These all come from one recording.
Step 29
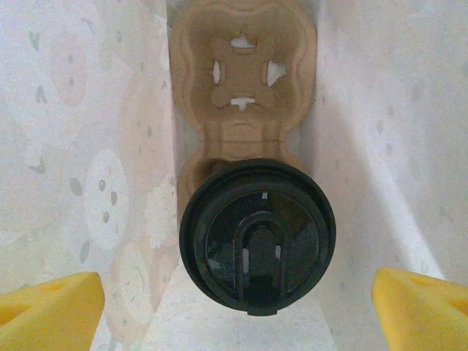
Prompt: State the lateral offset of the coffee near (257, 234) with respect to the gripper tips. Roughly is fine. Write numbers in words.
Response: Right one centimetre.

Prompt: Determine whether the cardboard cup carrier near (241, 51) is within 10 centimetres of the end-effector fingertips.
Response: No.

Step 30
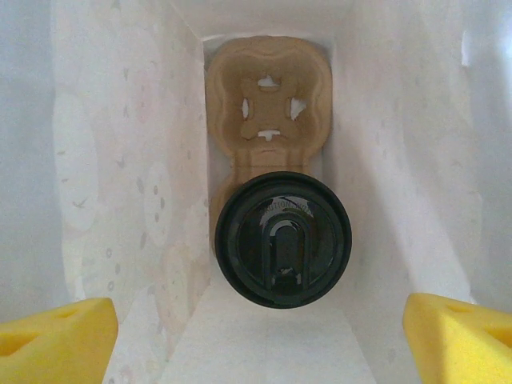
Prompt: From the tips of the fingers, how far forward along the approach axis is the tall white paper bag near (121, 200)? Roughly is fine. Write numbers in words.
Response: Five centimetres.

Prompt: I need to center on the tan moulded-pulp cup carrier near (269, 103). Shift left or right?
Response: Right.

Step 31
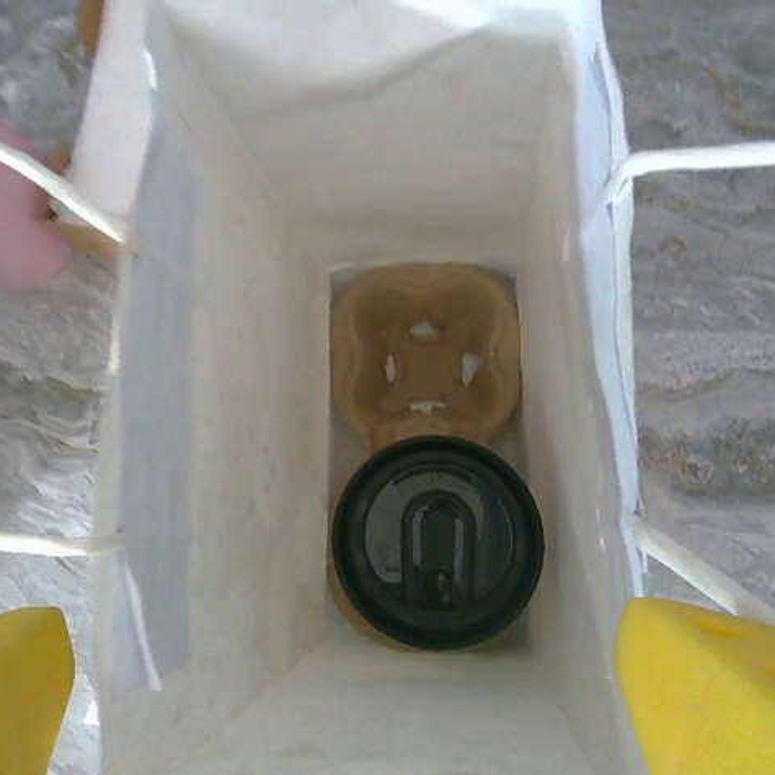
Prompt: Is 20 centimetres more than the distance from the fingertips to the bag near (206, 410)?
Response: Yes.

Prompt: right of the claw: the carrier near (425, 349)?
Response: Yes.

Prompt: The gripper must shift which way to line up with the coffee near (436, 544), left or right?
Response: Right.

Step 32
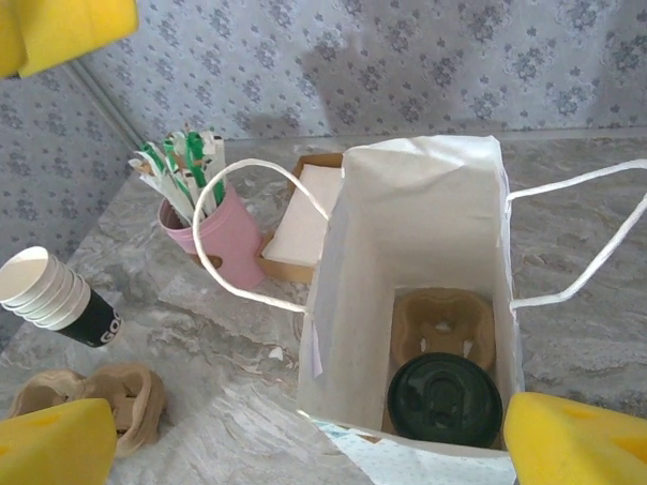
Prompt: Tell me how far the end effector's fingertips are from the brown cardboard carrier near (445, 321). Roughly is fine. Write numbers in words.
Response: Forty-four centimetres.

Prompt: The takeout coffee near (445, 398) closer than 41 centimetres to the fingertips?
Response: Yes.

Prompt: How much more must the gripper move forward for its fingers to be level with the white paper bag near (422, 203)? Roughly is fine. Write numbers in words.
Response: Twenty-eight centimetres.

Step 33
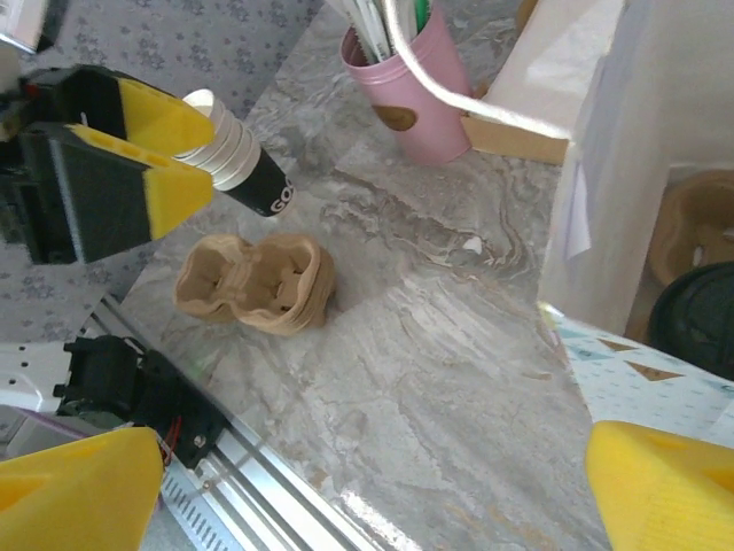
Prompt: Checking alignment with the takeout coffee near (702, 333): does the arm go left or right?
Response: Right.

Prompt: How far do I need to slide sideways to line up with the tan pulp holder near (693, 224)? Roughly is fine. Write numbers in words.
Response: Right twenty-six centimetres.

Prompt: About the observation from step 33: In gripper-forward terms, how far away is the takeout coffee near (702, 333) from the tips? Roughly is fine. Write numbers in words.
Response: Twelve centimetres.

